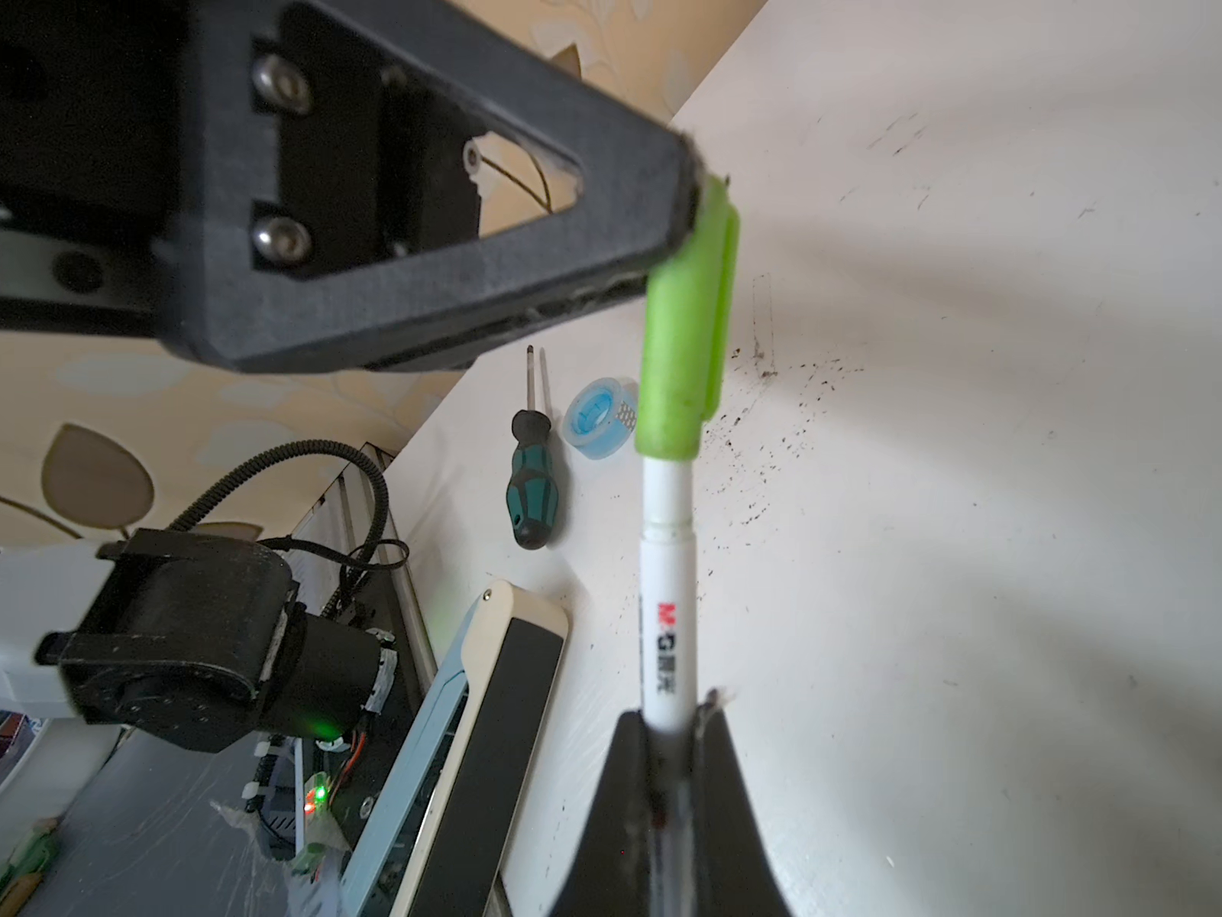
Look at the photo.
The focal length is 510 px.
Of the two, the green cap and the green-handled screwdriver, which one is farther back?
=> green-handled screwdriver
How wide should I open the fingers to get around the green cap? Report lengths in cm. Number only.
=> 1.4
How far off is the blue tape roll from whoever took this picture? Report lengths in cm. Number only.
=> 36.4
What's the length of the vector from the blue tape roll at column 601, row 412 to the green-handled screwdriver at column 530, row 485? Report lengths in cm. Number only.
=> 7.3
